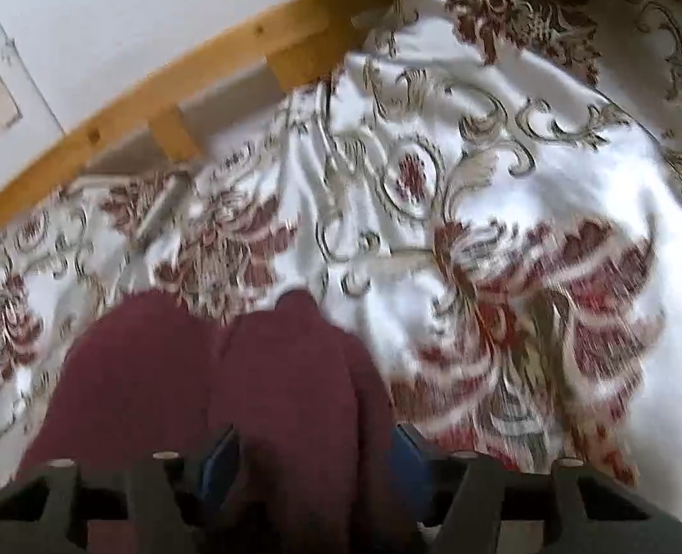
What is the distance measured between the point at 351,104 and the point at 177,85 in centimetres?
28.0

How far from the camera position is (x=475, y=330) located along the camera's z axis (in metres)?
0.227

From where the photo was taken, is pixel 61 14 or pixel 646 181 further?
pixel 61 14

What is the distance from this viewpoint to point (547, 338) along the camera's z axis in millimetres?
165

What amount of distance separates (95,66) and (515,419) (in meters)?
0.732

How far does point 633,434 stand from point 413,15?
0.425m

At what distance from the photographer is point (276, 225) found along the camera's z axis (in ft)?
1.297

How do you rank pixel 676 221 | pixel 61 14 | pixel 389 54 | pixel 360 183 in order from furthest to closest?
pixel 61 14 → pixel 389 54 → pixel 360 183 → pixel 676 221

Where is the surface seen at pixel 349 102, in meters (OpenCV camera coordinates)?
(0.009, -0.170, 0.447)

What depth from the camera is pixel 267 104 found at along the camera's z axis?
24.44 inches

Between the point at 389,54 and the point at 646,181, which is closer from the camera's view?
the point at 646,181

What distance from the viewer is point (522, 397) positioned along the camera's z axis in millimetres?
186

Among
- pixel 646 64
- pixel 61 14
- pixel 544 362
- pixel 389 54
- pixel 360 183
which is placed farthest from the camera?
pixel 61 14

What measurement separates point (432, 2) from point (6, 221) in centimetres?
72.3

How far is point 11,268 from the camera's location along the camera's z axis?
0.559 meters

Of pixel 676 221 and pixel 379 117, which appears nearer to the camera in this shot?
pixel 676 221

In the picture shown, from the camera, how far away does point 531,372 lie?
0.185m

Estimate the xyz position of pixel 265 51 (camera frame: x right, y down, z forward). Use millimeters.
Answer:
(-92, -290, 560)

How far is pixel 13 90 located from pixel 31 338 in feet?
1.448

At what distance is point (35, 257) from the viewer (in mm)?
571

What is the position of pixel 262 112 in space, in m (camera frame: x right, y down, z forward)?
(-0.105, -0.228, 0.625)

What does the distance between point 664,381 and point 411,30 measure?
0.394m

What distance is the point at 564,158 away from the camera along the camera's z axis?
25.2cm
